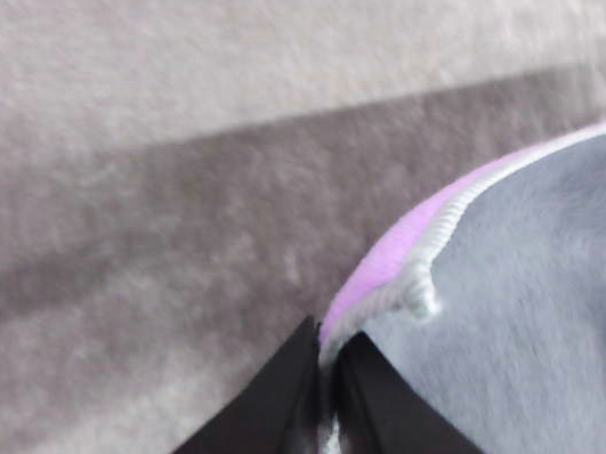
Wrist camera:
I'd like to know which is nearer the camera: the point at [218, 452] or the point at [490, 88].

point at [218, 452]

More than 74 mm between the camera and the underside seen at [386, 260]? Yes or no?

yes

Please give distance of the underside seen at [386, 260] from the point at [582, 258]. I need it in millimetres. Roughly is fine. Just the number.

172

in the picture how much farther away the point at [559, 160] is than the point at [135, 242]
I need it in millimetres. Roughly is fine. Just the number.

54

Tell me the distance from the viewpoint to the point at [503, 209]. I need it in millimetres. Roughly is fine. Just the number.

207

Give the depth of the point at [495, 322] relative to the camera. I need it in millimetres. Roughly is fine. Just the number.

210

